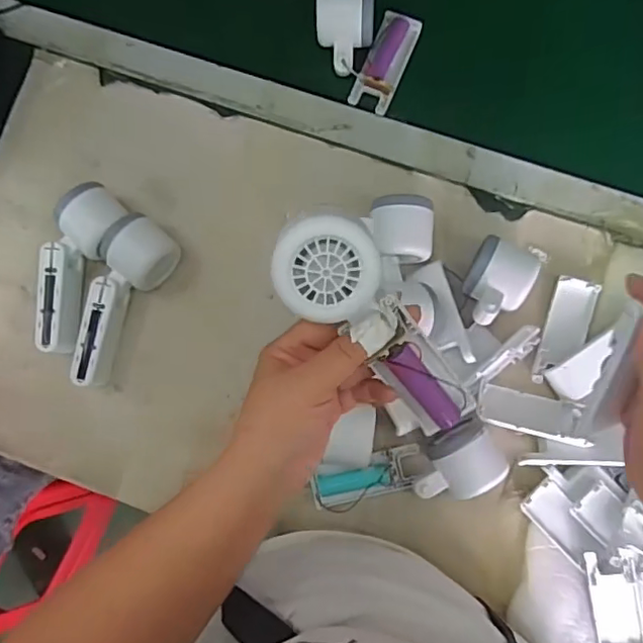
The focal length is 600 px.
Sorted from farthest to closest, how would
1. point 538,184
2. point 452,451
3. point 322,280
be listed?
point 538,184
point 452,451
point 322,280

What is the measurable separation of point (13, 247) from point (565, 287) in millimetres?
544

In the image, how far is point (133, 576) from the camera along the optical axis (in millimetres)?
305

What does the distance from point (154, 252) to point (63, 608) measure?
1.095ft

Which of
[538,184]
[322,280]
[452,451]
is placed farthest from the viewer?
[538,184]

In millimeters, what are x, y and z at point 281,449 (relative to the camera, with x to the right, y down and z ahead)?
(-21, 69, 319)

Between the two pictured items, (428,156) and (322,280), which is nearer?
(322,280)

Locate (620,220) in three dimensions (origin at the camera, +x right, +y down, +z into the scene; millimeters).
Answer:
(283, -95, 573)

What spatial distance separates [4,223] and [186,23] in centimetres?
70.5

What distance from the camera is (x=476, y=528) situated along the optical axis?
56.0 centimetres

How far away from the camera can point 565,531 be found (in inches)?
20.68

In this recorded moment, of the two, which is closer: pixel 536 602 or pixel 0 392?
pixel 536 602

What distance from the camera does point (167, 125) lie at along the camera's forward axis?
1.985ft

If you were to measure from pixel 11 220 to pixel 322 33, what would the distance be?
0.36 m

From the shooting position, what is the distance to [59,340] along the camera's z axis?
55.5 centimetres

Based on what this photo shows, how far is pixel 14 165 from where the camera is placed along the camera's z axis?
2.000ft

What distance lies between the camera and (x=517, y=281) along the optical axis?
0.53 metres

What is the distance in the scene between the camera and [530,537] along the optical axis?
1.772 ft

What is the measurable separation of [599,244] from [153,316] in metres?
0.44

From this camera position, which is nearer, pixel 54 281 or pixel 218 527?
pixel 218 527

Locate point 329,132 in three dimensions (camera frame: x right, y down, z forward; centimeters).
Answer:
(0.8, -18.8, 60.4)

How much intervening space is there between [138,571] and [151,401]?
302 millimetres

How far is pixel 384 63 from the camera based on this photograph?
0.60 meters
